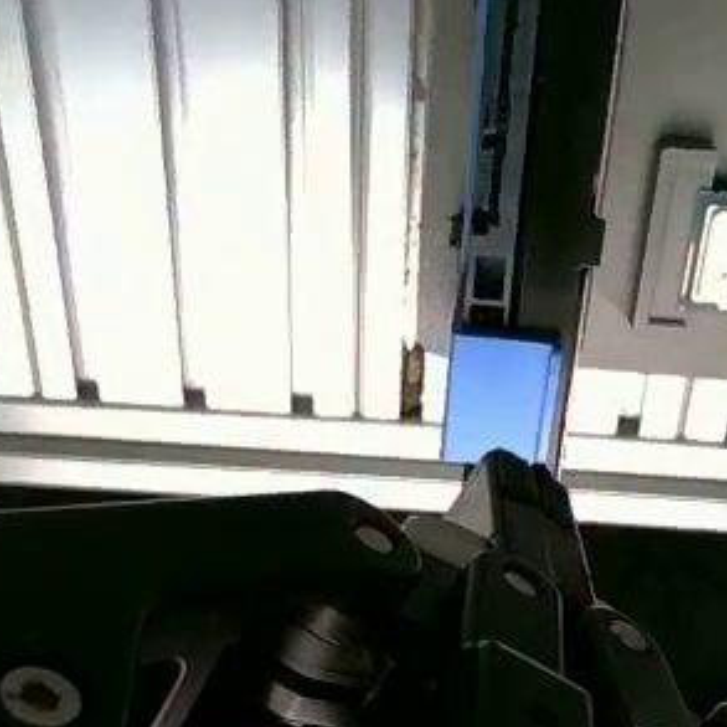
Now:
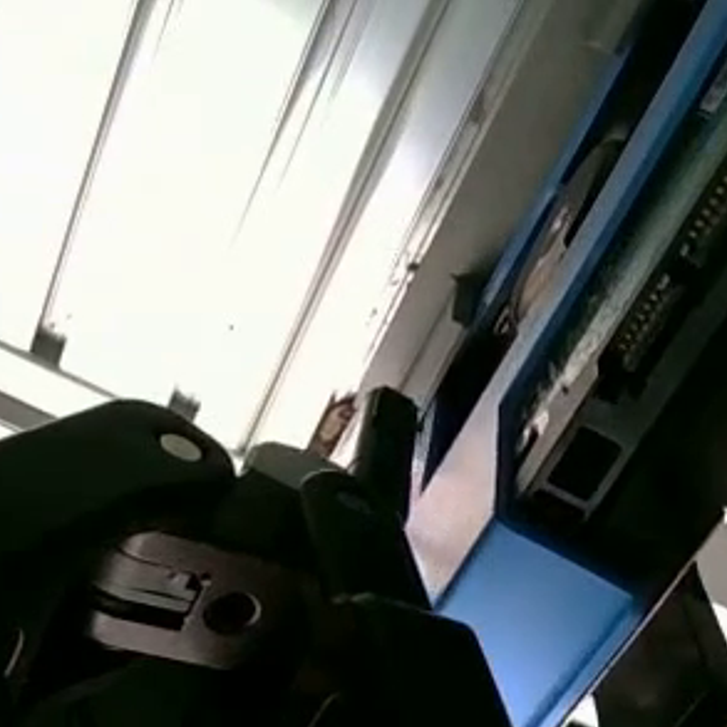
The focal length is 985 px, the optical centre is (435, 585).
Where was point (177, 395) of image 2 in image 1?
[295, 396]
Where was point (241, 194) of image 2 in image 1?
[280, 228]
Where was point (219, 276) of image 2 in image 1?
[288, 294]
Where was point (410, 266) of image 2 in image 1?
[418, 227]
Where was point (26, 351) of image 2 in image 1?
[181, 406]
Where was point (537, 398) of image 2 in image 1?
[472, 258]
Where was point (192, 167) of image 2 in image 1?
[239, 225]
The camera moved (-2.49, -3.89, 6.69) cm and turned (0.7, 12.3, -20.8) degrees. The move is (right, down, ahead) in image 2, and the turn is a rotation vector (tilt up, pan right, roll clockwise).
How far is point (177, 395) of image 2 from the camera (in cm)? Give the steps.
Same point in image 1: (295, 396)
Lens distortion: small
Without the rotation = (295, 396) rotated by (-0.7, -12.3, 20.8) degrees = (154, 321)
Shift in y = 321 - 395 = -74 px
Pixels from centre = 321 - 585 = -264 px
Depth = (focal length * move down - pixels from centre * move ahead) / shift = (985 * (-3.89) - (-264) * 6.69) / (-74) = (-3831.65 - (-1766.16)) / (-74) = -2065.49 / (-74) = 27.9 cm
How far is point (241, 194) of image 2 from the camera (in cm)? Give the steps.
Same point in image 1: (280, 228)
Lens distortion: small
Without the rotation = (280, 228) rotated by (-0.7, -12.3, 20.8) degrees = (203, 154)
Shift in y = 154 - 194 = -40 px
Pixels from centre = 154 - 585 = -431 px
Depth = (focal length * move down - pixels from centre * move ahead) / shift = (985 * (-3.89) - (-431) * 6.69) / (-40) = (-3831.65 - (-2883.39)) / (-40) = -948.26 / (-40) = 23.7 cm
